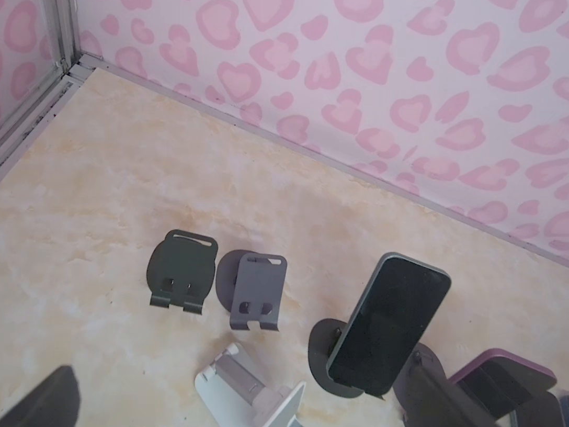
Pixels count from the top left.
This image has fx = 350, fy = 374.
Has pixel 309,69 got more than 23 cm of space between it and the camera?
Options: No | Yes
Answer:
Yes
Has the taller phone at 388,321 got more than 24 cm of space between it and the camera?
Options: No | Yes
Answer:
Yes
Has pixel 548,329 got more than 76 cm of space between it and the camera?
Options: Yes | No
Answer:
No
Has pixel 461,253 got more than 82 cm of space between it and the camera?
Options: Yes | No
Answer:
No
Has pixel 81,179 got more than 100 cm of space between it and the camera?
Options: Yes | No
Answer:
No
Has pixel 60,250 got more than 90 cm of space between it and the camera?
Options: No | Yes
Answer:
No
